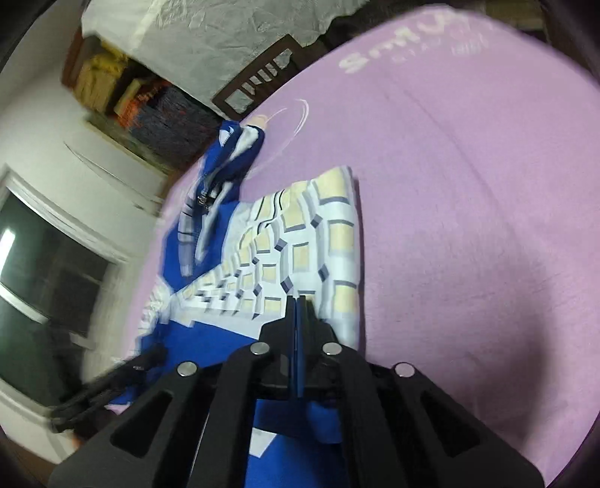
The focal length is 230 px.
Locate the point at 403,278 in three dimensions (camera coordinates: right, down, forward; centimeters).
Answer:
(4.9, 1.5, 9.8)

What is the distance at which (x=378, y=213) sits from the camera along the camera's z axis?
12.7cm

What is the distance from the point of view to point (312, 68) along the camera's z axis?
331 millimetres

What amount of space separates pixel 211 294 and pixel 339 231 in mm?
138

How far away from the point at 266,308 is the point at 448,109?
0.195m

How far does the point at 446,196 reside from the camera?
0.100m

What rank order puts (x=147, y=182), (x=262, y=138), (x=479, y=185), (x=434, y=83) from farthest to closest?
(x=147, y=182) > (x=262, y=138) > (x=434, y=83) > (x=479, y=185)

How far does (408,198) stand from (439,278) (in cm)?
5.1

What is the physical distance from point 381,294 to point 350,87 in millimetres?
247

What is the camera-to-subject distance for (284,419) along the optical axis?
0.303 ft

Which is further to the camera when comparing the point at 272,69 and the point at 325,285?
the point at 272,69

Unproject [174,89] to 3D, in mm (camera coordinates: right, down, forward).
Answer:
(-652, -836, 895)

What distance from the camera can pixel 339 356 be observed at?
74 mm

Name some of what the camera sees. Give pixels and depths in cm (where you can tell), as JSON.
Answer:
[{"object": "window", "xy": [34, 270]}, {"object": "hoodie", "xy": [300, 240], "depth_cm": 14.7}]

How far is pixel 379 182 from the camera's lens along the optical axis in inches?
5.39

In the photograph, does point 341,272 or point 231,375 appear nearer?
point 231,375

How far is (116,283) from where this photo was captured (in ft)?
3.383

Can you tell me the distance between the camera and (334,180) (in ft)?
0.464
